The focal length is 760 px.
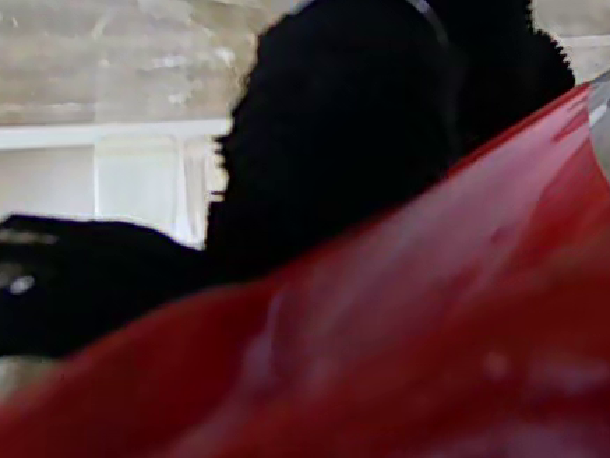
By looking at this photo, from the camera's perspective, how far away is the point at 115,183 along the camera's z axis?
2.152 feet

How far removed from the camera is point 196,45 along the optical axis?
1.046 feet

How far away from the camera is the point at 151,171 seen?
65.0 centimetres

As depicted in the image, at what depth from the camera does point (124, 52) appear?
0.336 metres

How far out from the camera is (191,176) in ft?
2.093
